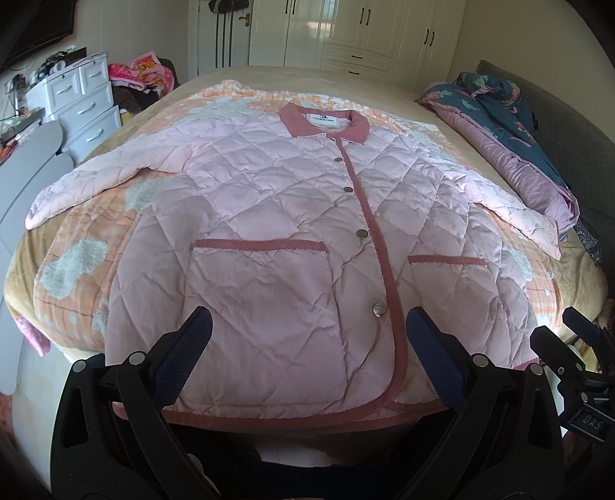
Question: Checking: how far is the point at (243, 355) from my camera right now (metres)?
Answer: 0.179 metres

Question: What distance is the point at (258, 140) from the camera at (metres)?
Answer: 0.427 metres

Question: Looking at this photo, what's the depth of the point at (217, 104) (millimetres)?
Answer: 628 millimetres

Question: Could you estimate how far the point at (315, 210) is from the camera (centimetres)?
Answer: 30.0 centimetres

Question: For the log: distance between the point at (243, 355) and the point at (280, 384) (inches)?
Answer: 1.6 inches

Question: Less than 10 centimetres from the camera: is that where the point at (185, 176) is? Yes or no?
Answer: no

